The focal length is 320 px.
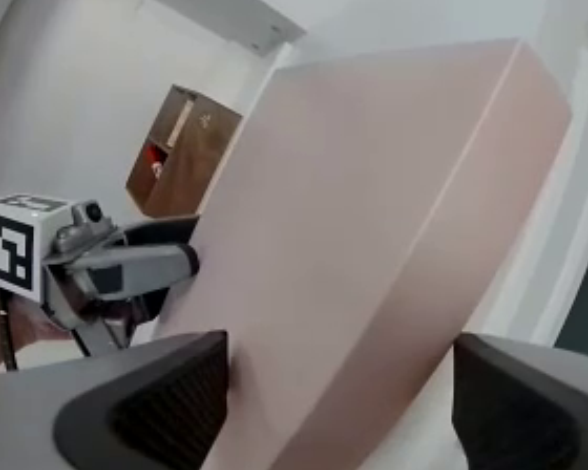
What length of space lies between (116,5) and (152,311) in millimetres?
577

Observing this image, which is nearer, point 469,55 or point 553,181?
point 469,55

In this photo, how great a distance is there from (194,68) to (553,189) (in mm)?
644

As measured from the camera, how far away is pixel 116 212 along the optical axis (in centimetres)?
63.2

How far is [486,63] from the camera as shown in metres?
0.071

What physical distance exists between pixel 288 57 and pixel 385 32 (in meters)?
0.251

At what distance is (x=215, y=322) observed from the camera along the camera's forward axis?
0.165m

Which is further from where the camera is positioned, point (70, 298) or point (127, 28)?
point (127, 28)

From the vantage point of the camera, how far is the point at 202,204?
0.471m

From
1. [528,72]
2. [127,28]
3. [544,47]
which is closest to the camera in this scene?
[528,72]

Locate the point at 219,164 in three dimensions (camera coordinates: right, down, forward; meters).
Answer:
(-0.113, -0.102, 0.464)

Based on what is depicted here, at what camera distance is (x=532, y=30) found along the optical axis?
0.288 ft

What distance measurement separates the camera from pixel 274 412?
0.100 m

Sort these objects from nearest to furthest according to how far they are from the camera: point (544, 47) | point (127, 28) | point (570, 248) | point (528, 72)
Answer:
point (528, 72), point (544, 47), point (570, 248), point (127, 28)

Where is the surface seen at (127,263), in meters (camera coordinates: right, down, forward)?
(-0.116, 0.022, 0.215)

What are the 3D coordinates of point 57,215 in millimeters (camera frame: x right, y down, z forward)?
(-193, -10, 236)

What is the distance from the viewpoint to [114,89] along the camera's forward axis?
0.546 meters

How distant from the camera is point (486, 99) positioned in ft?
0.225

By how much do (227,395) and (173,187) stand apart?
0.377 meters

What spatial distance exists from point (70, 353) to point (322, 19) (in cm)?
73.7

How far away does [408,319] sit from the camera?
0.085 meters

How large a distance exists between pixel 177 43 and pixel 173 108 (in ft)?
0.569
